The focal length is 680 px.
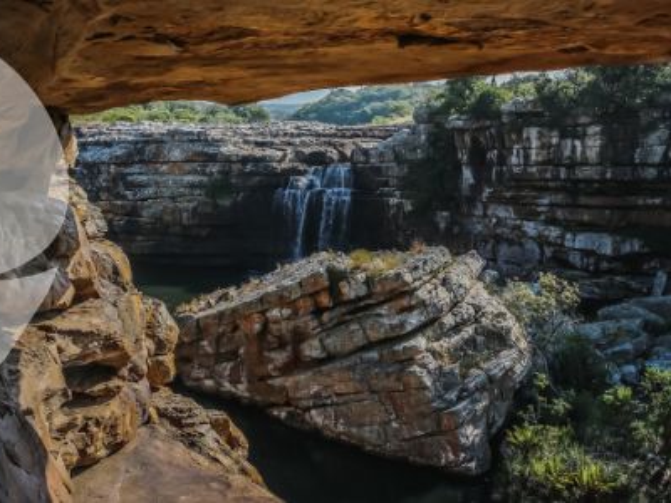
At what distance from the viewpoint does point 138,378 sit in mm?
7115

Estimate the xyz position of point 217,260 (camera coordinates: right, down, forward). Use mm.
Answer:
(-6154, 486, 36649)

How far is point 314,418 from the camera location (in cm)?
1534

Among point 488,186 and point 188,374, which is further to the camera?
point 488,186

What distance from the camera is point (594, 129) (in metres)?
26.0

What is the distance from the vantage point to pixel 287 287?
15.6m

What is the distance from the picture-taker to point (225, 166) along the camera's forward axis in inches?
1395

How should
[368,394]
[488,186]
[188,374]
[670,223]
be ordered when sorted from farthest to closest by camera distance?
[488,186]
[670,223]
[188,374]
[368,394]

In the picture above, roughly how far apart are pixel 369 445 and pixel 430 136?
2011 cm

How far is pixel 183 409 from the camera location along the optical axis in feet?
26.4

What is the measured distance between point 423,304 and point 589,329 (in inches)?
291

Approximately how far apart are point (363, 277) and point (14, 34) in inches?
487

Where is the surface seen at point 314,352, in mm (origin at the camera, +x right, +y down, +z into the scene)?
(-455, 2268, 15402)

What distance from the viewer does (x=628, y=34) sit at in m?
3.66

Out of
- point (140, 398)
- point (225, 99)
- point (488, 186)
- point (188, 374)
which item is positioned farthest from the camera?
point (488, 186)

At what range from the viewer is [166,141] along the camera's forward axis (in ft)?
120

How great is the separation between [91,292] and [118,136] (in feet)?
108

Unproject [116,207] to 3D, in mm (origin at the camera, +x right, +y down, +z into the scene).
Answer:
(-11047, -2256, 35936)

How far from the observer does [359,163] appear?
34.5 m

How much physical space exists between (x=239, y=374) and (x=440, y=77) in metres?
12.8

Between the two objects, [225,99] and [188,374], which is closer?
[225,99]

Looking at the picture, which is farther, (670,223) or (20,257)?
(670,223)

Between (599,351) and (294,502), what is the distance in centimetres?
1004
